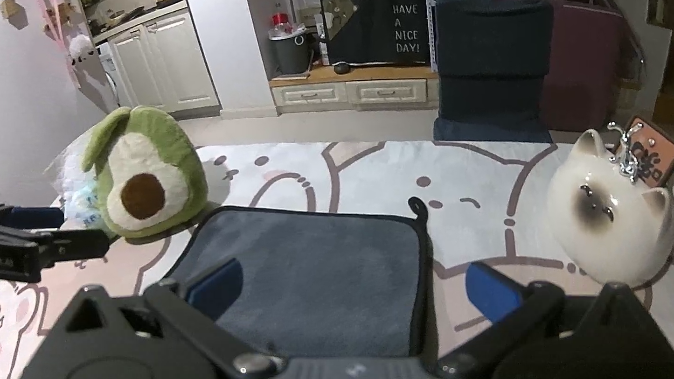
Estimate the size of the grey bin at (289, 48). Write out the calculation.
Physical span ~ 23.1 cm
Edge pixels: (274, 57), (309, 49)
Apparent span = sqrt((309 - 274)**2 + (57 - 49)**2) = 36 px
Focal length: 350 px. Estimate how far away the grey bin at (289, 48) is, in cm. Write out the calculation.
Distance = focal length * physical span / apparent span = 350 * 23.1 / 36 = 224.6 cm
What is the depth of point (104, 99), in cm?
100.9
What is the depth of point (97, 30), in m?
2.273
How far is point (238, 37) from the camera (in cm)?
197.8
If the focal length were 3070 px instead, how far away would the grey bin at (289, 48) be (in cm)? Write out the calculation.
Distance = focal length * physical span / apparent span = 3070 * 23.1 / 36 = 1969.9 cm
